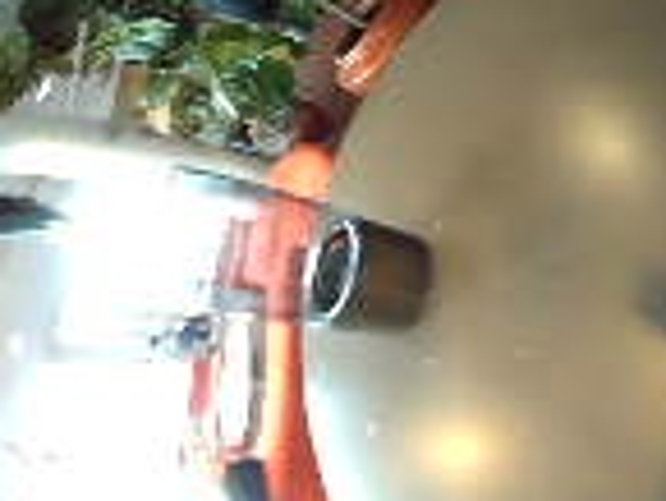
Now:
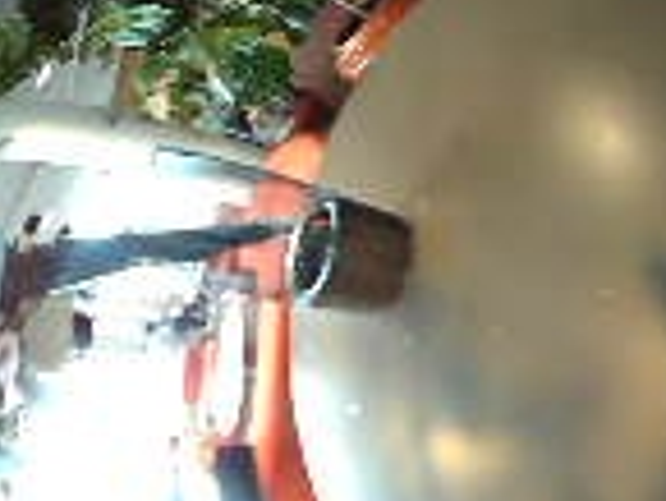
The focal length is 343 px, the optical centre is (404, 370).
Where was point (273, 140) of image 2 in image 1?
[273, 151]
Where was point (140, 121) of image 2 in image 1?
[141, 135]
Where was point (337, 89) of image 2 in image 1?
[339, 102]
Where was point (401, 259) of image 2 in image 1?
[419, 280]
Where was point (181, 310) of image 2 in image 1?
[186, 323]
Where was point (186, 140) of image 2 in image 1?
[187, 154]
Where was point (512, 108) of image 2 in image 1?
[522, 127]
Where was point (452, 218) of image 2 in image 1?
[465, 237]
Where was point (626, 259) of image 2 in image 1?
[639, 279]
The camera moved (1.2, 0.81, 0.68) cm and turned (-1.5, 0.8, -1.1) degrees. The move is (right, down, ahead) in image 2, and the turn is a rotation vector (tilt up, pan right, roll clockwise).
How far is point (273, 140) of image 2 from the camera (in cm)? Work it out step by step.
In image 1: (273, 151)
Lens distortion: too large to triangulate
Estimated depth ≈ 330.6 cm
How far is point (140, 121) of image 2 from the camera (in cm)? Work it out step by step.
In image 1: (141, 135)
Lens distortion: too large to triangulate
Estimated depth ≈ 187.1 cm
